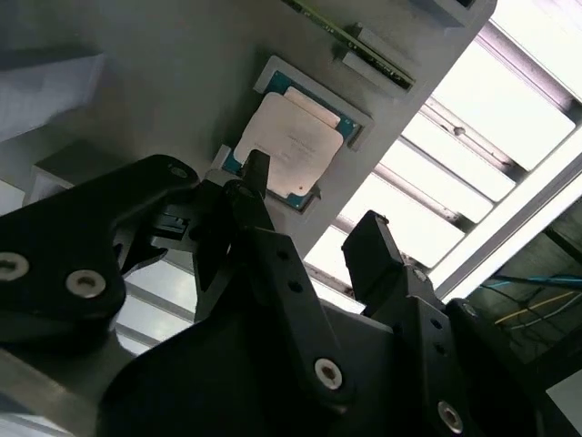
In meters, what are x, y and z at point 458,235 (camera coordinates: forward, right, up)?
(0.220, 0.104, -0.011)

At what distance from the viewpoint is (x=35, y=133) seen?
0.611 feet

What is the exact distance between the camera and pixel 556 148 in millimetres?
194

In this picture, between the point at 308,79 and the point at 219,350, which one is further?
the point at 308,79

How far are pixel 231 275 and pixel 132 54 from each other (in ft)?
0.431

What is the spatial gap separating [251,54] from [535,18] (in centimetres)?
13.3

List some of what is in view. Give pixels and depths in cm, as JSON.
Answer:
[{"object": "cpu", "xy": [292, 140], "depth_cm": 17.1}]

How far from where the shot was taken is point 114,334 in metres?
0.065

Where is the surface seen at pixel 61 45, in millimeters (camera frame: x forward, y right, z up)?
(166, -107, 80)

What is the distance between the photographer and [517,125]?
18.9 centimetres

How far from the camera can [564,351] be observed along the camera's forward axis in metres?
1.345

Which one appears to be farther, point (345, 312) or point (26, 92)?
point (26, 92)

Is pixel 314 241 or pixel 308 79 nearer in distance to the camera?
pixel 308 79

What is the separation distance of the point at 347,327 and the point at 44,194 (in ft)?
0.510

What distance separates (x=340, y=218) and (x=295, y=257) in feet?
0.424

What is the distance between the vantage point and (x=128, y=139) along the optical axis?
0.187 m

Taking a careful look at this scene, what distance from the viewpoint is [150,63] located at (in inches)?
6.68

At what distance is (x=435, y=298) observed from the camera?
11.3cm
